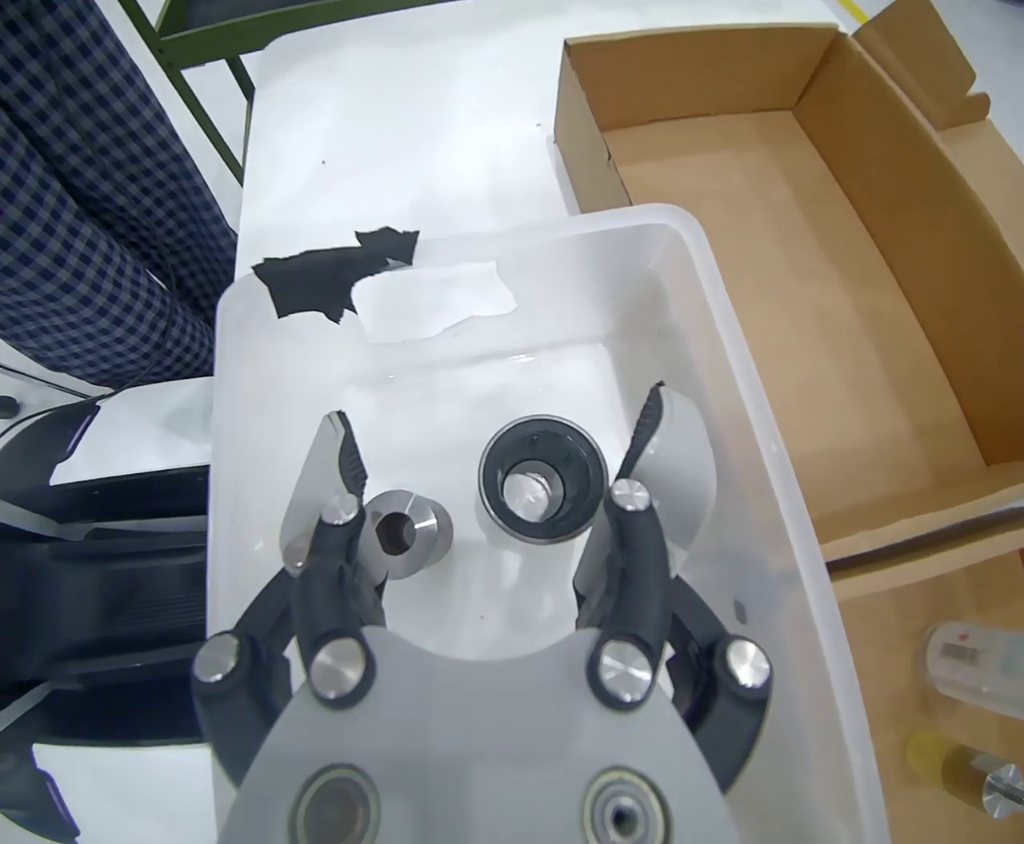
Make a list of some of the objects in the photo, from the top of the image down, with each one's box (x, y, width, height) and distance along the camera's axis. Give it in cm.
- white plastic bin: [210, 205, 678, 639], 20.8 cm
- silver metal cylinder: [358, 490, 96, 93], 17.3 cm

